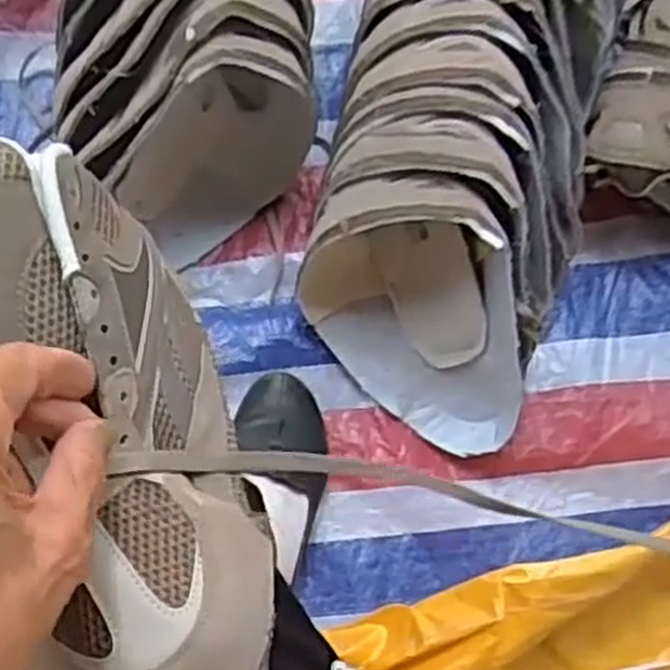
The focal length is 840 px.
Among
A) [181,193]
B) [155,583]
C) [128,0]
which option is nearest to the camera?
[155,583]

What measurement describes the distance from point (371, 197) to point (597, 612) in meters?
0.425

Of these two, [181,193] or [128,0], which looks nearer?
[128,0]

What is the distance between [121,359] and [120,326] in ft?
0.043

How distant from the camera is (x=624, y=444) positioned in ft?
2.776

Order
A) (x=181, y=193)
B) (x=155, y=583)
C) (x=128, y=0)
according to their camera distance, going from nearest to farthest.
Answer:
(x=155, y=583) < (x=128, y=0) < (x=181, y=193)

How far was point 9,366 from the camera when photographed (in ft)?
0.805

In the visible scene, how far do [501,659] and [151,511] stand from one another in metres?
0.467

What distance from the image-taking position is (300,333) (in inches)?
32.17

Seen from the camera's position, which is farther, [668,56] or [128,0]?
[668,56]

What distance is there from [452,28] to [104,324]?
0.544 meters

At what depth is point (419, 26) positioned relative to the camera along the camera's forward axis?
2.586 feet

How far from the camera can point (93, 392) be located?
30.1 centimetres

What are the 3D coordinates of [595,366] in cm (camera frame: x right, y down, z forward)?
(23.5, 3.8, 85.9)

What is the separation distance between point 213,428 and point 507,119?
1.517 feet

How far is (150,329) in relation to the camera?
0.334 m

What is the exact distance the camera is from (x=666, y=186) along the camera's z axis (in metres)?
0.845

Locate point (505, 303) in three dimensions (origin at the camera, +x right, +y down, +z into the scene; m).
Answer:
(0.127, -0.019, 0.721)

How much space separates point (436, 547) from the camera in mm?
799

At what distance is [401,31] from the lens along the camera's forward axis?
79.5cm

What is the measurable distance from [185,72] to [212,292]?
204 mm

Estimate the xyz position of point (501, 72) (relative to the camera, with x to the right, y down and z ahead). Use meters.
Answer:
(0.119, -0.192, 0.745)
